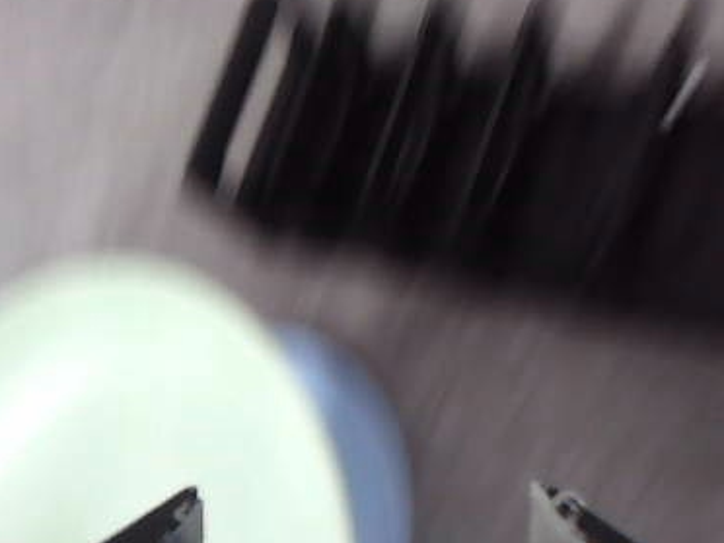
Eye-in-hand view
(1) Tell me whether the surface at (222, 129) is closer to the camera than the surface at (649, 279). (yes/no)
Solution: No
(2) Depth reading at the surface at (674, 514)?
Solution: 14.6 in
(3) Could you work out the distance between the surface at (421, 501) and the surface at (514, 483)?
Solution: 1.9 in
(4) how far behind the surface at (440, 47), depth-wise, is the surface at (94, 209)?
Solution: 5.8 in
(5) What distance separates the surface at (94, 209) from the surface at (649, 279)?
Solution: 14.5 in
(6) How far is the surface at (421, 501) from where the picture was taken?
Solution: 16.7 in
